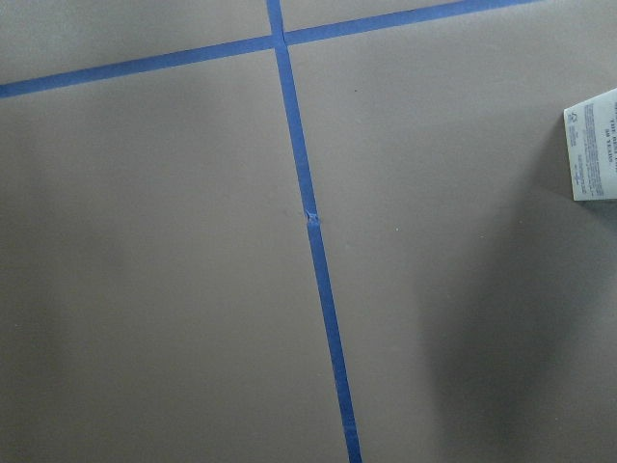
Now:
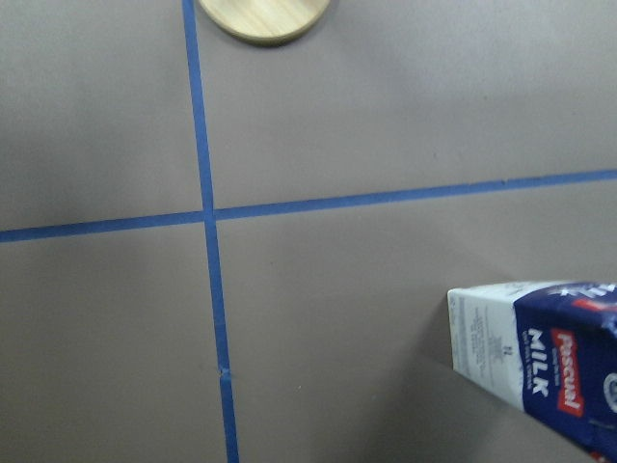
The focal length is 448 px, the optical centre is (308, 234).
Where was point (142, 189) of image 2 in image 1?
[201, 15]
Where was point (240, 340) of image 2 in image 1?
[326, 180]
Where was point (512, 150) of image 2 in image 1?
out of view
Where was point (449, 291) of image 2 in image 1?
[566, 110]
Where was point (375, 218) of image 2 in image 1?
[474, 28]
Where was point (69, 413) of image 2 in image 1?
[148, 271]
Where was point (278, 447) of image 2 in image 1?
[377, 296]
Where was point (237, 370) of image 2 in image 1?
[326, 215]
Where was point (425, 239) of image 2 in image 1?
[535, 50]
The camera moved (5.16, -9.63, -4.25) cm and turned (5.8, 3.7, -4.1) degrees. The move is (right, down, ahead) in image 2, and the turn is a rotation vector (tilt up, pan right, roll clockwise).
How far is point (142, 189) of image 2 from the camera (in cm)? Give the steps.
Same point in image 1: (201, 15)
Lens distortion: small
Corrected for the turn = (201, 15) rotated by (-5.8, -3.7, 4.1) degrees = (189, 58)
Disparity in y = 58 - 189 = -131 px
Pixels from centre = 58 - 234 = -176 px
Depth = (focal length · move down - pixels from centre · move ahead) / disparity = (448 · (-9.63) - (-176) · (-4.25)) / (-131) = (-4314.24 - 748) / (-131) = -5062.24 / (-131) = 38.6 cm
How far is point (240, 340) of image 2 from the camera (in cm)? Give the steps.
Same point in image 1: (326, 180)
Lens distortion: small
Corrected for the turn = (326, 180) rotated by (-5.8, -3.7, 4.1) degrees = (299, 226)
Disparity in y = 226 - 340 = -114 px
Pixels from centre = 226 - 234 = -8 px
Depth = (focal length · move down - pixels from centre · move ahead) / disparity = (448 · (-9.63) - (-8) · (-4.25)) / (-114) = (-4314.24 - 34) / (-114) = -4348.24 / (-114) = 38.1 cm
